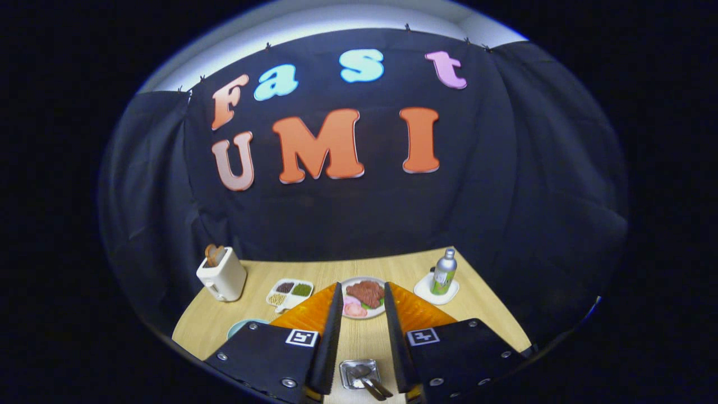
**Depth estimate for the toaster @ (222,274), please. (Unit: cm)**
Seen from the camera, the toaster @ (222,274) lies at a depth of 44.1cm.

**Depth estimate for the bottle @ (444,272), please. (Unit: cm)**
Seen from the camera, the bottle @ (444,272) lies at a depth of 43.5cm.

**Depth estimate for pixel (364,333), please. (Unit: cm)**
Seen from the camera, pixel (364,333) lies at a depth of 38.1cm.

